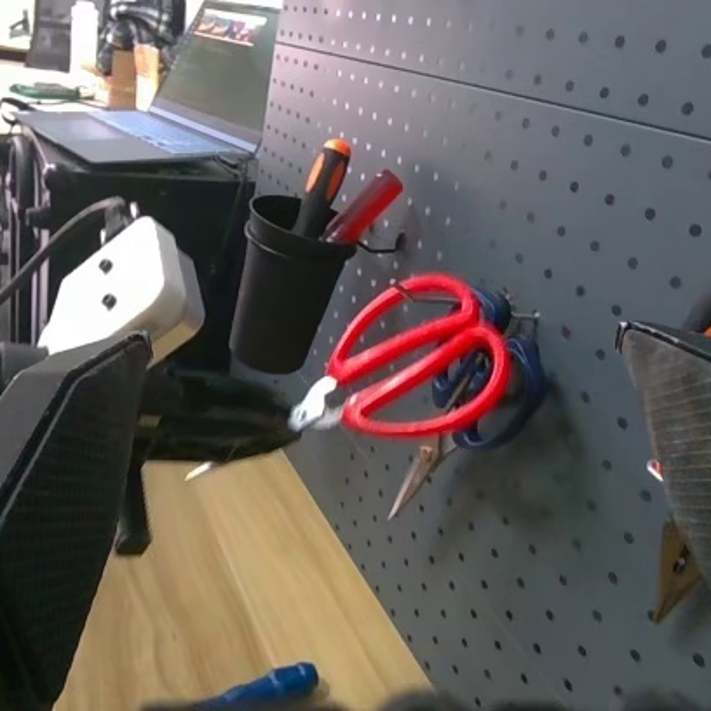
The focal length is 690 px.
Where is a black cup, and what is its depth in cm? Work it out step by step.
Pixel: (291, 270)
Edge pixels: (244, 268), (326, 307)
Span in the image = sqrt((326 - 244)**2 + (307 - 268)**2) = 91 px
Physical span ~ 6.5 cm
Distance from the camera = focal length * physical span / span in the image = 690 * 6.5 / 91 = 49.3 cm
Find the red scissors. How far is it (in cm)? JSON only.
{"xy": [459, 335], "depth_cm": 34.6}
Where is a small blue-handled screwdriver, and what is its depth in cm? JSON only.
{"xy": [288, 683], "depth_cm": 43.0}
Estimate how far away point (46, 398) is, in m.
0.077
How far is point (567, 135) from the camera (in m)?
0.343
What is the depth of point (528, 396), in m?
0.349
